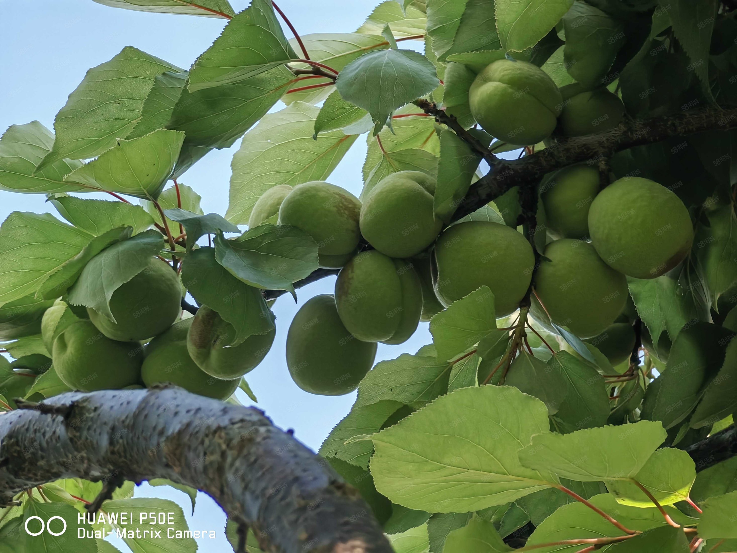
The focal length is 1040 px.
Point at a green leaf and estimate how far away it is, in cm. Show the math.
Location: (461, 452)
Edge pixels: (374, 477), (548, 427)
Size in pixels = sqrt((548 - 374)^2 + (477 - 427)^2) = 181 px
Physical size ≈ 6.5 cm
Depth = focal length * physical size / size in pixels = 1040 * 6.5 / 181 = 37.3 cm
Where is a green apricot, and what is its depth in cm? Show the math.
Location: (640, 228)
Edge pixels: (595, 197), (685, 257)
Size in pixels = sqrt((685 - 595)^2 + (257 - 197)^2) = 108 px
Physical size ≈ 4.4 cm
Depth = focal length * physical size / size in pixels = 1040 * 4.4 / 108 = 42.4 cm
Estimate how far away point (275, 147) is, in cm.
56.2
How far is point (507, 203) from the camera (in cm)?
48.3
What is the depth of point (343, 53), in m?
0.55
